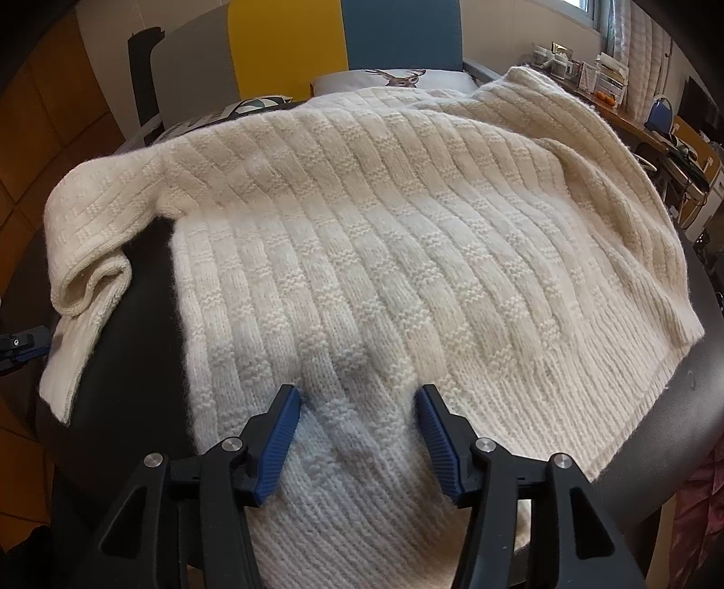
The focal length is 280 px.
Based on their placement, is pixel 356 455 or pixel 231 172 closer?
pixel 356 455

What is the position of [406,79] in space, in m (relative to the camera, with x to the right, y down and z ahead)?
(0.129, -0.613, 0.526)

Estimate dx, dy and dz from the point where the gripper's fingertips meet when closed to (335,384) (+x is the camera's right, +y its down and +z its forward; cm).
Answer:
(-1.2, 0.1, 1.3)

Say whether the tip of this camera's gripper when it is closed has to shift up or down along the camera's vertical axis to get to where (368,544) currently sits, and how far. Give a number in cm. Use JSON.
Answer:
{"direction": "down", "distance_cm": 7.1}

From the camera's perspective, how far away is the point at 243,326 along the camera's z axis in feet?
0.513

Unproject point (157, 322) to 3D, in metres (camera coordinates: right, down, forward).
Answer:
(-0.135, 0.006, 0.152)

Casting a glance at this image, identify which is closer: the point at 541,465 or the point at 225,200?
the point at 541,465

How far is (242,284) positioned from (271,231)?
42 mm

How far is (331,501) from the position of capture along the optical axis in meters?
0.111

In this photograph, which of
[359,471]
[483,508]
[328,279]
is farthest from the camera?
[328,279]

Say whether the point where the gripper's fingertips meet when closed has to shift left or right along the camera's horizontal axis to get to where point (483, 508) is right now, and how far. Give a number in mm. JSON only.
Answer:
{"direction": "right", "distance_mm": 31}

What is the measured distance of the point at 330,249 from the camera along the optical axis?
16.3cm

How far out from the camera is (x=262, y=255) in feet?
0.540

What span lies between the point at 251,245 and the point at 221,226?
0.122ft

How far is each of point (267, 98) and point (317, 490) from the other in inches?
36.83

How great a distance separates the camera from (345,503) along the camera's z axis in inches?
4.33

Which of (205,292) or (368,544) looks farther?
(205,292)

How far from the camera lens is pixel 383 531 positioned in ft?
0.328

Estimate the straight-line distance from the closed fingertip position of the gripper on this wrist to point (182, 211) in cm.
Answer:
19.6

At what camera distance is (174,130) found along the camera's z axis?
1.880 ft

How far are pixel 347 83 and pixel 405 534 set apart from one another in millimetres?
851

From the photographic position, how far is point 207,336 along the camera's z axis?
158mm

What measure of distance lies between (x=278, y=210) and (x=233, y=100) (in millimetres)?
920

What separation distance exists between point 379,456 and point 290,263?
0.117 m

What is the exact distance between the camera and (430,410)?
4.21 inches

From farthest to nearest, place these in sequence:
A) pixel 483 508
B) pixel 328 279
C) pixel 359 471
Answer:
pixel 328 279 → pixel 359 471 → pixel 483 508

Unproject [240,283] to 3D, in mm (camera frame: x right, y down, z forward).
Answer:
(-70, -18, 156)
